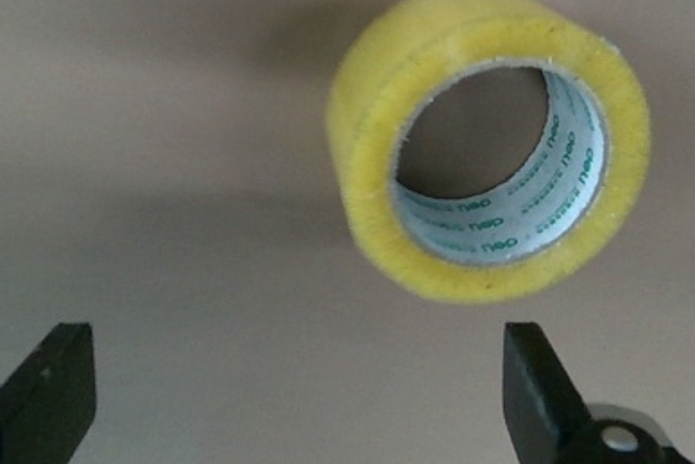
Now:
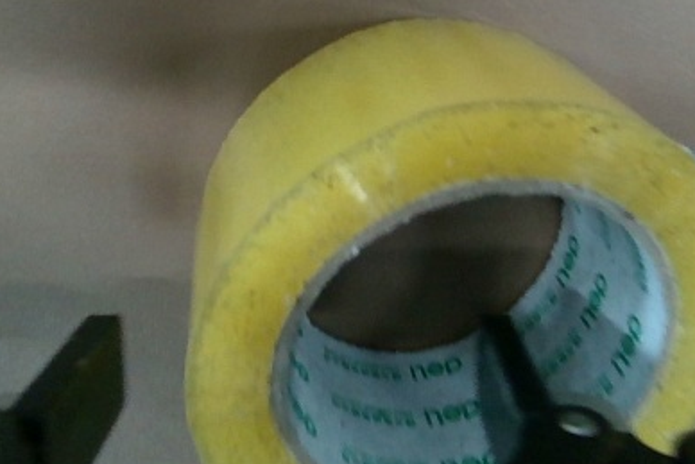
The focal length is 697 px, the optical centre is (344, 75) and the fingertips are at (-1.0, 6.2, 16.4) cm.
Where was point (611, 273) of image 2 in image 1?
[576, 128]
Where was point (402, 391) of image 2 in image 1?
[454, 216]
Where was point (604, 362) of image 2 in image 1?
[575, 180]
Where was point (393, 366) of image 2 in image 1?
[448, 205]
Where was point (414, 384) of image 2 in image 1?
[461, 213]
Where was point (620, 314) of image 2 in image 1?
[582, 149]
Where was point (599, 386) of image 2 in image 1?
[572, 194]
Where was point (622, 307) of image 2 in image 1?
[582, 144]
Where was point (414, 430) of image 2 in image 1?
[463, 232]
